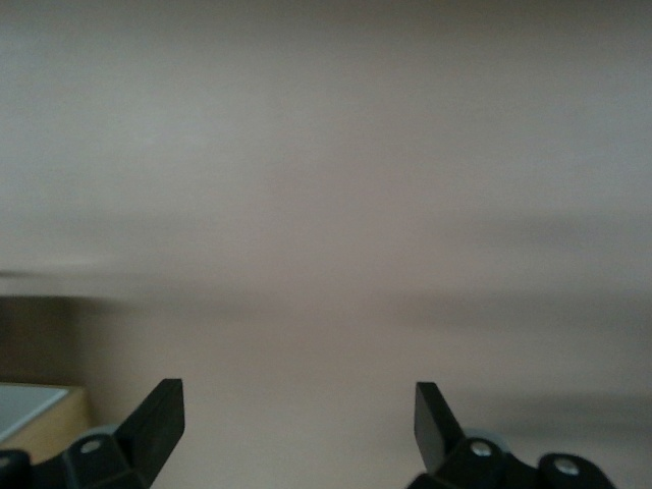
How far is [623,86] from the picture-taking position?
1.207 ft

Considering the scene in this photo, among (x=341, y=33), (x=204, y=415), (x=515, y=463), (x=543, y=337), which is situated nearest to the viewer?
(x=515, y=463)

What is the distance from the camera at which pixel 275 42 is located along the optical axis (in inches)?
15.51

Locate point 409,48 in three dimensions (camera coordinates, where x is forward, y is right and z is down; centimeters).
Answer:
(38.2, 7.8, -19.3)

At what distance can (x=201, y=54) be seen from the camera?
404mm

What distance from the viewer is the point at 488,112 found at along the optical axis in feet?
1.26

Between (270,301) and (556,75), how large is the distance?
0.37 meters

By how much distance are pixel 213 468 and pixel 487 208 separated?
46.0cm

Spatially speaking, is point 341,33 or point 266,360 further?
point 266,360

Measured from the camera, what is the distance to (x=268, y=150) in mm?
416

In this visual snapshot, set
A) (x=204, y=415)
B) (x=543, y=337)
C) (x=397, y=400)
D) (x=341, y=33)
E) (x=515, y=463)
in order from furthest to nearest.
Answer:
1. (x=204, y=415)
2. (x=397, y=400)
3. (x=543, y=337)
4. (x=341, y=33)
5. (x=515, y=463)

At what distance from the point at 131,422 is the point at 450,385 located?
397mm

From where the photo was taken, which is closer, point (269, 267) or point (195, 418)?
point (269, 267)

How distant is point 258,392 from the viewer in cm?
47.3

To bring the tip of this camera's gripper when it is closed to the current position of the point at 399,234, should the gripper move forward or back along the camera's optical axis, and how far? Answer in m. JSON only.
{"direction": "forward", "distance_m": 0.254}

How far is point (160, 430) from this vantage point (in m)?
0.13

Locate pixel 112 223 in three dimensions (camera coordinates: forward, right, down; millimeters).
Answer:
(451, -249, -26)

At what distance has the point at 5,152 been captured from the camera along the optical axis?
448 mm

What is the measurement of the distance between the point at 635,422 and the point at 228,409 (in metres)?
0.46

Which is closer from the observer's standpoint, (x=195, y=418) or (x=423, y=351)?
(x=423, y=351)

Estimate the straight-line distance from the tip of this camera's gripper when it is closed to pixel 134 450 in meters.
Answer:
0.07

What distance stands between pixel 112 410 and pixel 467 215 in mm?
494

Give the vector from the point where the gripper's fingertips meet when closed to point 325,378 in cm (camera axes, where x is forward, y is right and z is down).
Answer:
(29.6, 0.7, 9.5)

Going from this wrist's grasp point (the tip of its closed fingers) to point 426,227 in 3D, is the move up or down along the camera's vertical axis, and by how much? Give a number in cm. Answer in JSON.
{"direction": "up", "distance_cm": 7.9}

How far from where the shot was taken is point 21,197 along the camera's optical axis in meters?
0.46

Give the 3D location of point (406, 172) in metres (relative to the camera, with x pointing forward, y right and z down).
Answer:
(0.405, 0.080, -0.075)

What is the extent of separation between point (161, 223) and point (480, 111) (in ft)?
1.18
